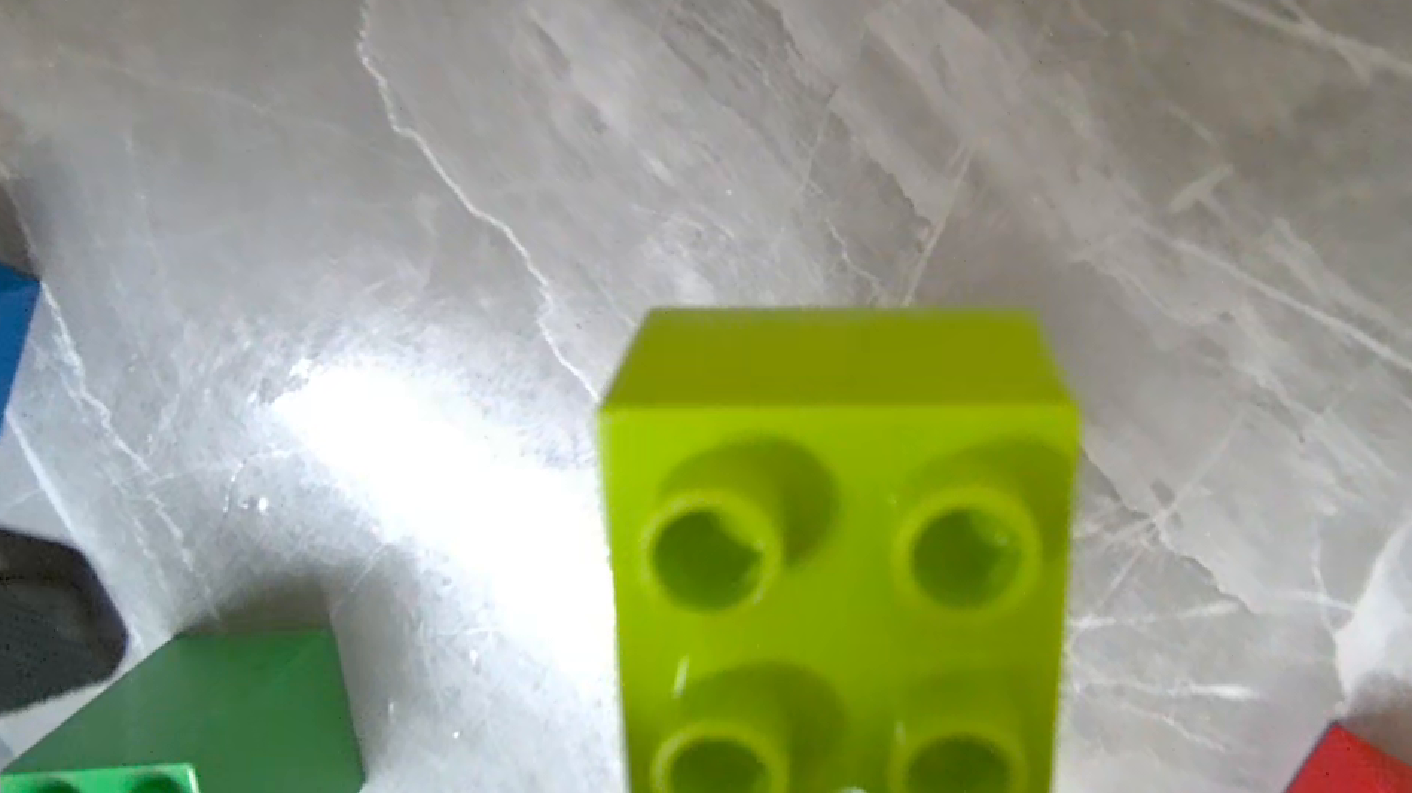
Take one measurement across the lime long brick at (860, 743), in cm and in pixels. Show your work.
True span ≈ 3.0 cm
Endpoints: (628, 743), (1051, 743)
Span in the image = 1051 - 628 = 423 px
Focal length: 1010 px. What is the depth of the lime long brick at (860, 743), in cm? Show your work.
Distance from the camera = focal length * true span / span in the image = 1010 * 3.0 / 423 = 7.2 cm
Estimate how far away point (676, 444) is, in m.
0.065
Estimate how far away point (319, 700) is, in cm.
18.2
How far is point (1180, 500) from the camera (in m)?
0.174
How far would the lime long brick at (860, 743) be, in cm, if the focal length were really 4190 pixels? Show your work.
Distance from the camera = focal length * true span / span in the image = 4190 * 3.0 / 423 = 29.7 cm
